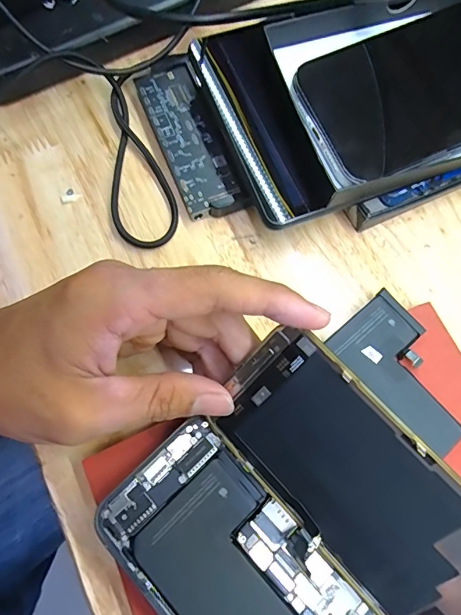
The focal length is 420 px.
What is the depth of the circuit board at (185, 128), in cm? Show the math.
Endpoints: (157, 66), (223, 216)
Physical span: about 9.7 cm
Apparent span = sqrt((223 - 157)^2 + (216 - 66)^2) = 164 px
Depth = focal length * physical span / apparent span = 420 * 9.7 / 164 = 24.8 cm
